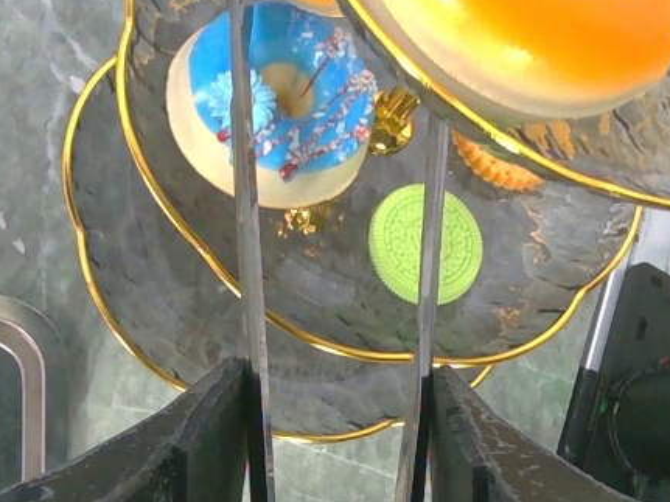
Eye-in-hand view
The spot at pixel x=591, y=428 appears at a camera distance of 37.8 cm.
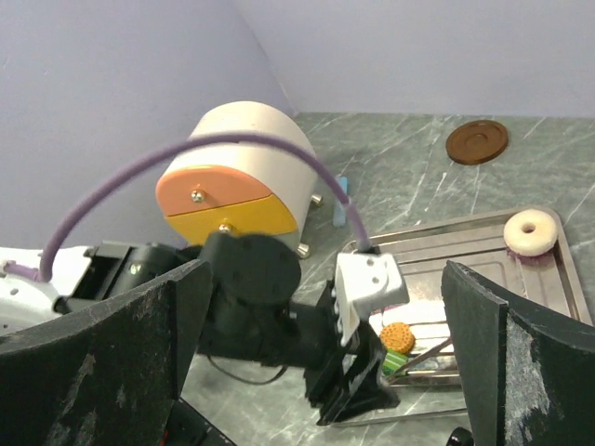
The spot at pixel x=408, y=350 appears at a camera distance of 53.1 cm.
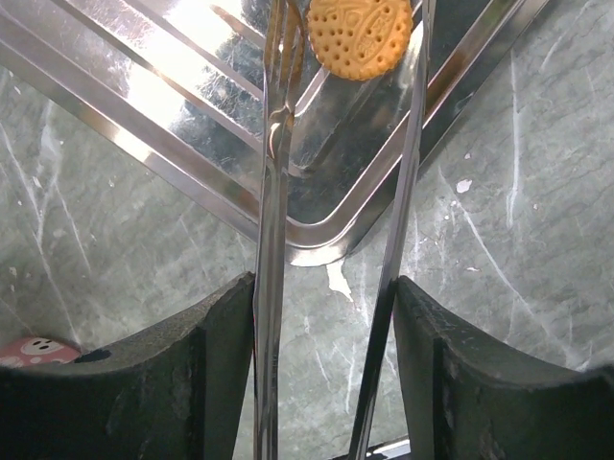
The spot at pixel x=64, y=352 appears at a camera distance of 28.3 cm.
